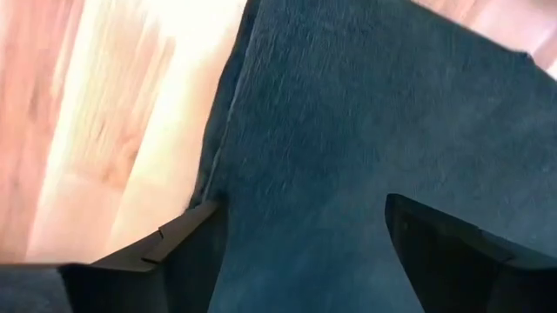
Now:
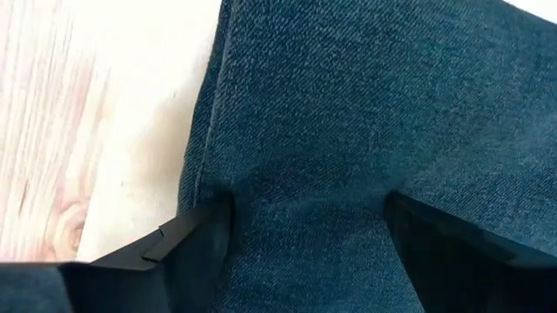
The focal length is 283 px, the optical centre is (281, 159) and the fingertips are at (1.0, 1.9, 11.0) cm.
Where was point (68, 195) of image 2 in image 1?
[130, 130]
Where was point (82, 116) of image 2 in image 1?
[144, 77]
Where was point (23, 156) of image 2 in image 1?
[104, 102]
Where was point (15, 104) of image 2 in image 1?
[100, 67]
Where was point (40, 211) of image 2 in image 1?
[110, 140]
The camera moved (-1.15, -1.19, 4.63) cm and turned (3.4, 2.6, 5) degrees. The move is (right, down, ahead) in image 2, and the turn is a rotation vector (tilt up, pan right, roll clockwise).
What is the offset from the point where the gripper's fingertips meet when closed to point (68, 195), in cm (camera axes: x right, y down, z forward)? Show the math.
Match in image 1: (130, 130)
Lens distortion: small
With the camera's turn undone = (130, 130) rotated by (-3.4, -2.6, -5) degrees = (112, 160)
Shift in x = 112 - 68 = 44 px
Pixels from centre = 112 - 281 = -169 px
Depth = (focal length * move right - pixels from centre * move ahead) / shift = (283 * (-1.15) - (-169) * 4.63) / 44 = (-325.45 - (-782.47)) / 44 = 457.02 / 44 = 10.4 cm
Right of the camera = (x - centre x) * depth / focal length = (68 - 281) * 10.4 / 283 = -7.8 cm
Down from the camera = (y - centre y) * depth / focal length = (195 - 159) * 10.4 / 283 = 1.3 cm
From the fingertips = (right, down, depth) - fingertips = (-7.8, 1.3, 10.4) - (1.0, 1.9, 11.0) = (-8.8, -0.6, -0.6) cm
Between the fingers? no
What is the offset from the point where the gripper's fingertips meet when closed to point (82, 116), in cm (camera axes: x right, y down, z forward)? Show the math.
Match in image 1: (144, 77)
Lens distortion: small
With the camera's turn undone = (144, 77) rotated by (-3.4, -2.6, -5) degrees = (124, 106)
Shift in x = 124 - 82 = 42 px
Pixels from centre = 124 - 281 = -157 px
Depth = (focal length * move right - pixels from centre * move ahead) / shift = (283 * (-1.15) - (-157) * 4.63) / 42 = (-325.45 - (-726.91)) / 42 = 401.46 / 42 = 9.6 cm
Right of the camera = (x - centre x) * depth / focal length = (82 - 281) * 9.6 / 283 = -6.8 cm
Down from the camera = (y - centre y) * depth / focal length = (116 - 159) * 9.6 / 283 = -1.5 cm
From the fingertips = (right, down, depth) - fingertips = (-6.8, -1.5, 9.6) - (1.0, 1.9, 11.0) = (-7.8, -3.4, -1.4) cm
Between the fingers? no
